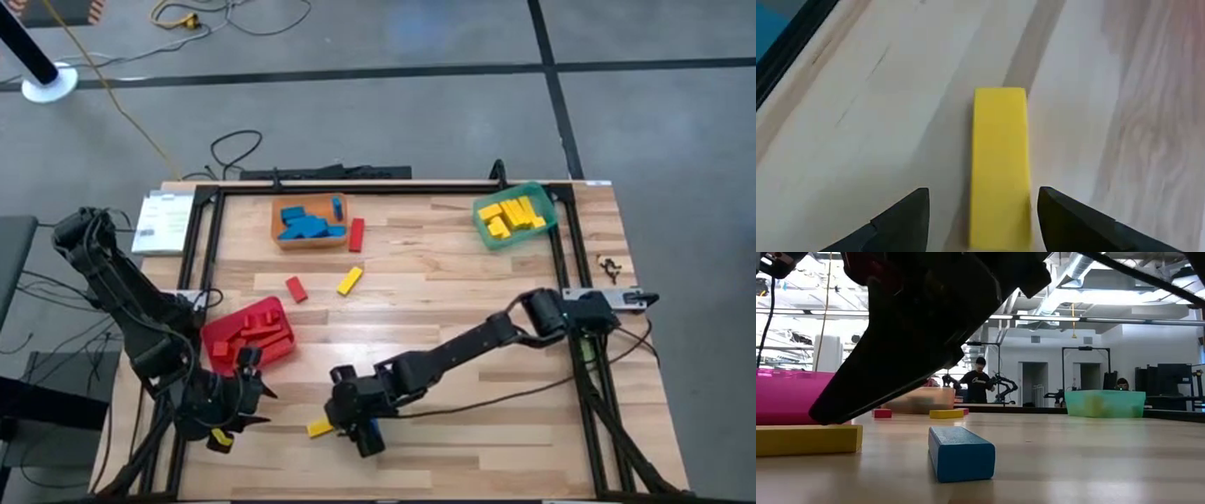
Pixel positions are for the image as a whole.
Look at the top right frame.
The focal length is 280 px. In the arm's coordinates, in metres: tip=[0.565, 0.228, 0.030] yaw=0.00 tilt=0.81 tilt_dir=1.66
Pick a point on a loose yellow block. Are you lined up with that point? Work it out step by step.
Loose yellow block: pixel (1000, 167)
Spot straight below the gripper: (983, 202)
Offset right in the image ~ 0.008 m
Offset up in the image ~ 0.015 m
Image right, in the arm's axes = (cos(yaw), sin(yaw)) = (cos(0.00), sin(0.00)) = (1.000, 0.000)
Image up, in the arm's axes = (-sin(yaw), cos(yaw)) = (0.000, 1.000)
Move = offset right * image right + offset up * image up = 0.008 * (1.000, 0.000) + 0.015 * (0.000, 1.000) = (0.008, 0.015) m
Goal = tip + move = (0.565, 0.228) + (0.008, 0.015) = (0.573, 0.243) m
Length of the move = sqrt(0.008**2 + 0.015**2) = 0.017 m
Lined up (within 0.02 m)? 0.017 < 0.02, so yes
